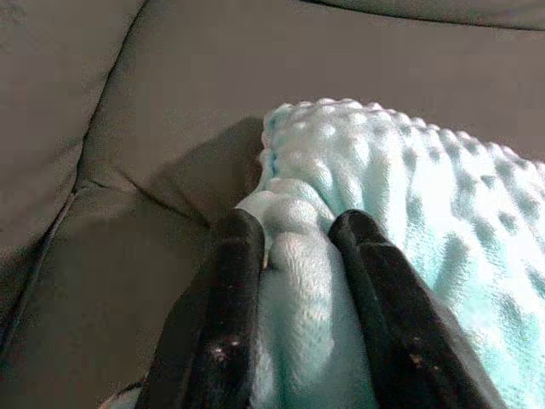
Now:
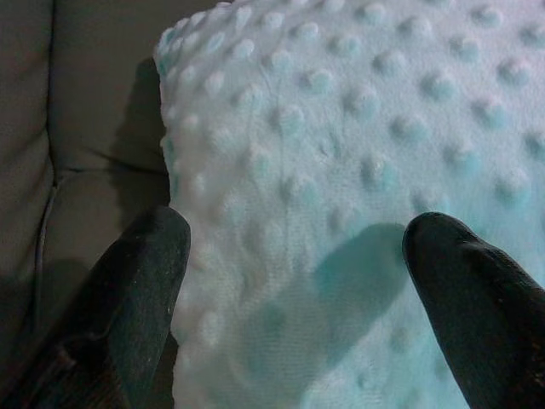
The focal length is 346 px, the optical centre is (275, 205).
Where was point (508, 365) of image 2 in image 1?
on the gripper
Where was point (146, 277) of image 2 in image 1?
on the gripper
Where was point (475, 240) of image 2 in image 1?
on the gripper
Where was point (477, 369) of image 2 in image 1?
on the gripper
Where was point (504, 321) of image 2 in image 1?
on the gripper
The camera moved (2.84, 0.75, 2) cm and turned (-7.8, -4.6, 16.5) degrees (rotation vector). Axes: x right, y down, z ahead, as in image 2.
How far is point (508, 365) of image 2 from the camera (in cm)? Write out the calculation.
Same point in image 1: it moves with the camera, so can't triangulate
Depth by eye: about 6.2 cm
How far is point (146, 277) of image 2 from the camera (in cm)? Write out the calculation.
Same point in image 1: it moves with the camera, so can't triangulate
Depth by eye: about 7.2 cm
